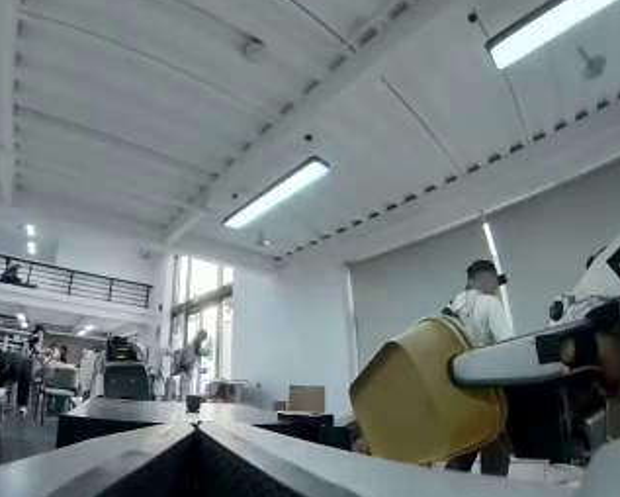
Determine whether the point at column 147, row 161 is positioned at a distance of less than 540 cm from the camera. yes
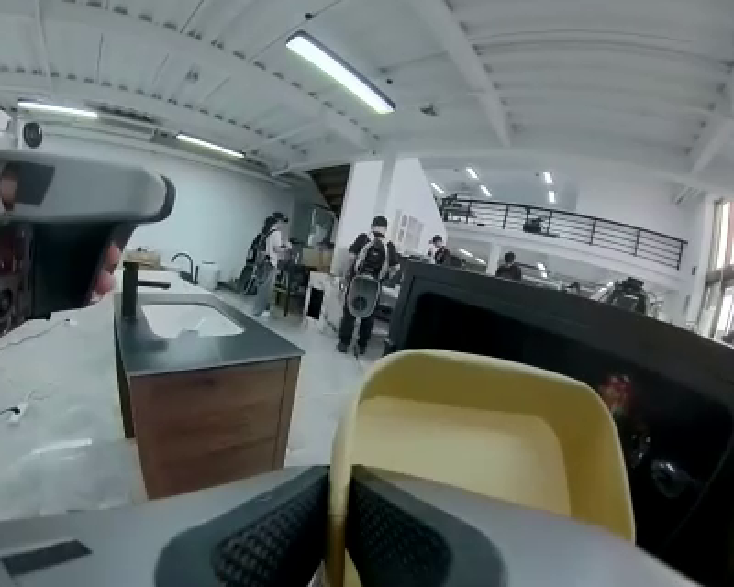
Determine whether the point at column 239, row 455 is positioned at a distance of less than 150 cm from the camera. yes
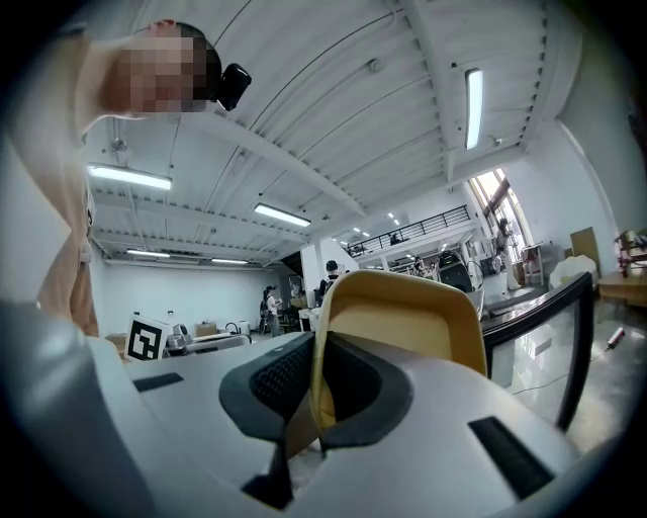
Determine whether the point at column 303, row 209 is positioned at a distance of less than 500 cm from the camera. yes
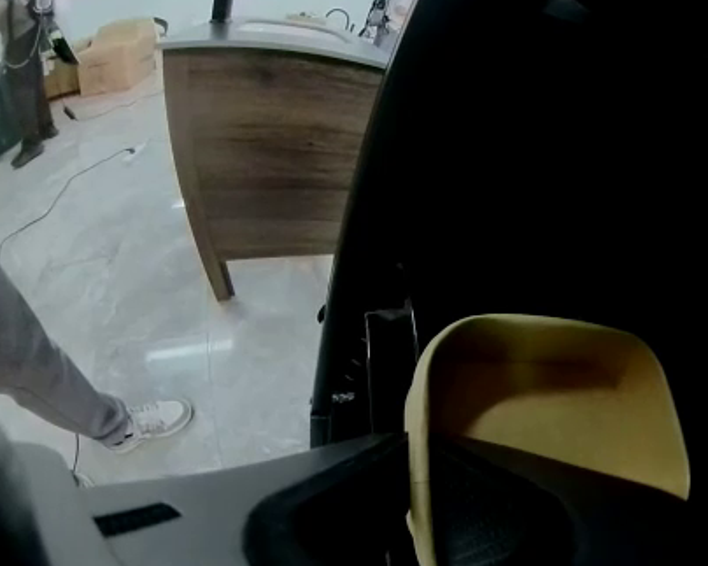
Determine whether the point at column 354, row 120 is positioned at a distance of less than 80 cm from the camera. yes
